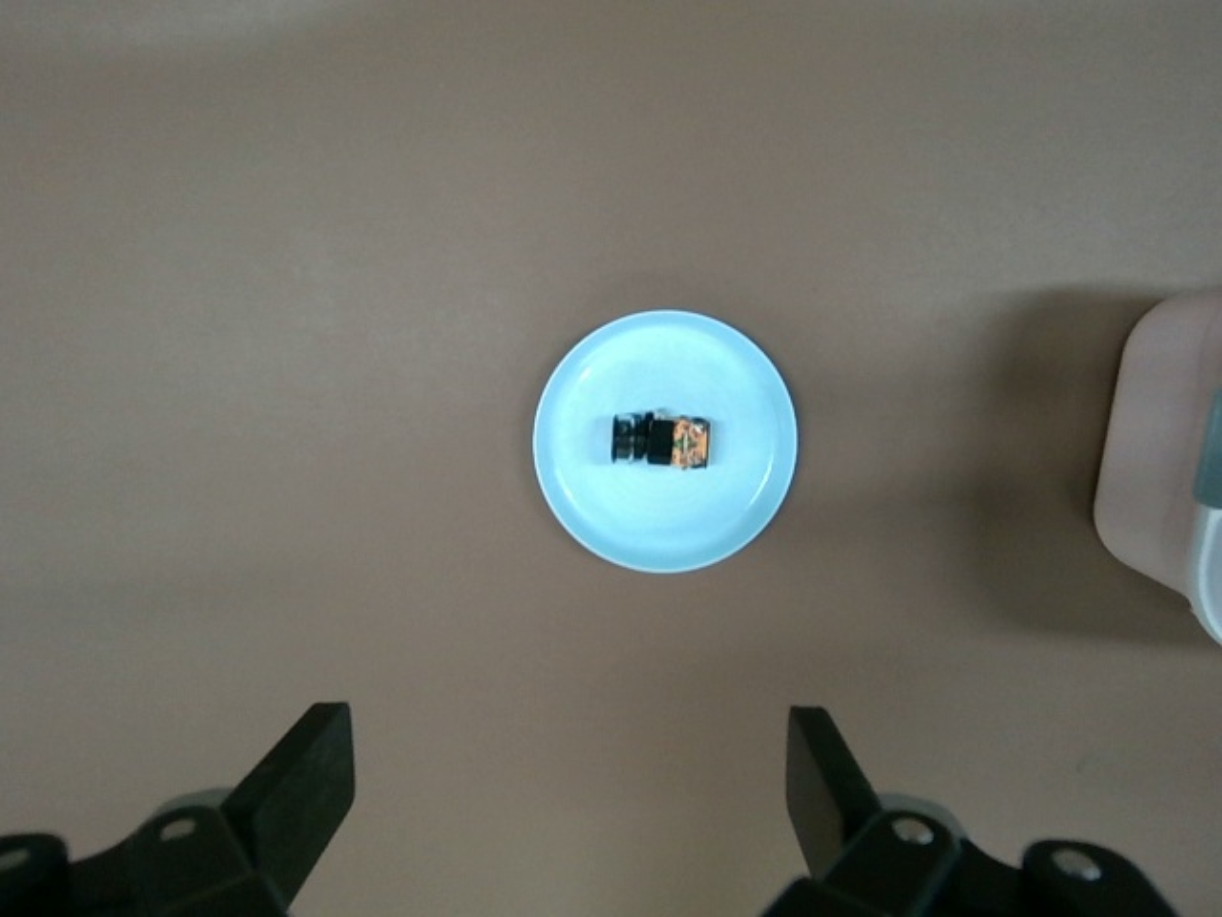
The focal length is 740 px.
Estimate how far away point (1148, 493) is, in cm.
46.3
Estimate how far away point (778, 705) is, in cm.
56.7
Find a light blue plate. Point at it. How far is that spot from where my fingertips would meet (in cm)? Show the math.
Where the fingertips would meet: at (570, 746), depth ~ 16.4 cm
Light blue plate: at (646, 516), depth ~ 54.2 cm
Forward = object depth - fingertip depth = 54.2 - 16.4 = 37.8 cm
Right of the fingertips ~ 3.2 cm
Down from the fingertips ~ -2.6 cm
Total distance = sqrt(forward**2 + right**2 + down**2) = sqrt(37.8**2 + 3.2**2 + (-2.6)**2) = 38.0 cm
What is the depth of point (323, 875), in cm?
59.7
